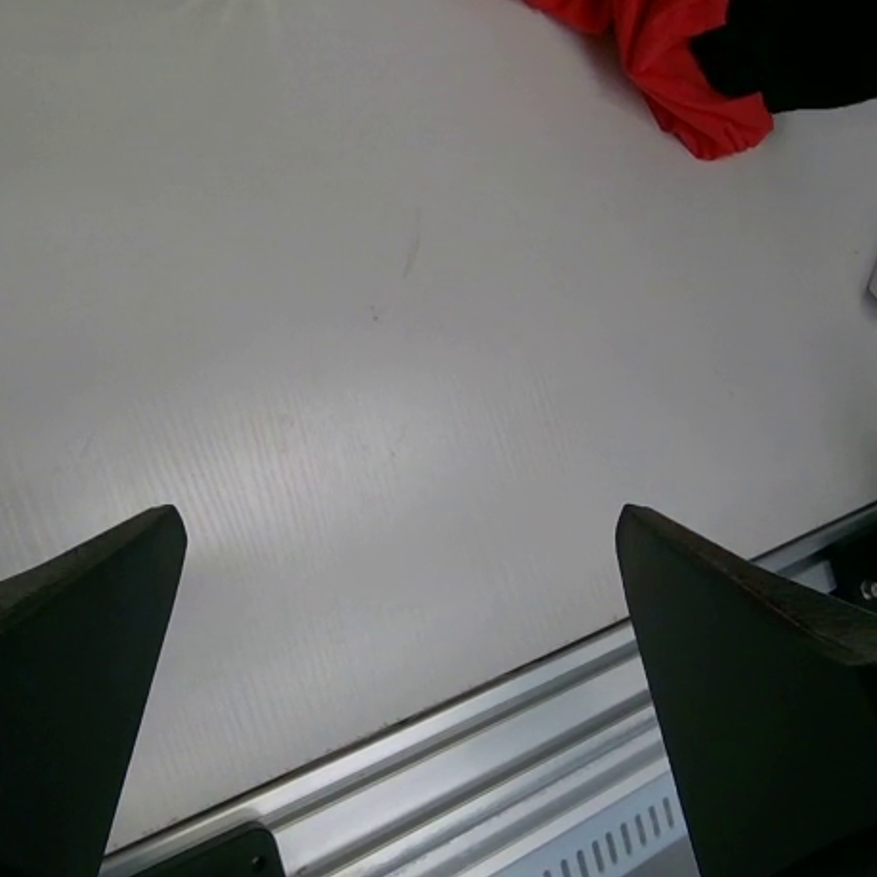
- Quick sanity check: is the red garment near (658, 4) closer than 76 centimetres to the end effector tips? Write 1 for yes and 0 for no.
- 1
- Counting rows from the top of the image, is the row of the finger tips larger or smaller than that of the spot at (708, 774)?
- smaller
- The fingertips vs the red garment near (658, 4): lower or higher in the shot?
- lower
